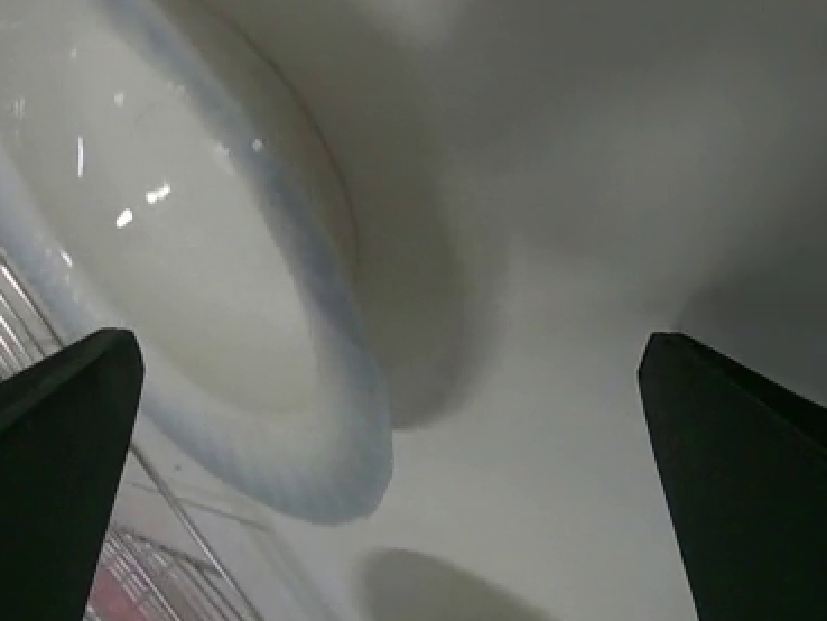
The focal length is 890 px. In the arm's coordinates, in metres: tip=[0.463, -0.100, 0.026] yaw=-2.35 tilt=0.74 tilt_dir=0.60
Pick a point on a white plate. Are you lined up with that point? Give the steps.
White plate: pixel (142, 160)
Where the gripper would land if lowered vertically: (514, 235)
Error right in the image ≈ -0.124 m
Error up in the image ≈ -0.042 m (as if seen from straight overhead; perspective puts the point's pixel above the landing spot)
Image right, in the arm's axes = (cos(yaw), sin(yaw)) = (cos(-2.35), sin(-2.35)) = (-0.703, -0.711)
Image up, in the arm's axes = (-sin(yaw), cos(yaw)) = (0.711, -0.703)
Move = error right × image right + error up × image up = -0.124 × (-0.703, -0.711) + (-0.042) × (0.711, -0.703) = (0.057, 0.118) m
Goal = tip + move = (0.463, -0.100) + (0.057, 0.118) = (0.520, 0.018) m
Distance to move = √(0.057² + 0.118²) = 0.131 m
Lined up (within 0.02 m)? 0.131 ≥ 0.02, so no
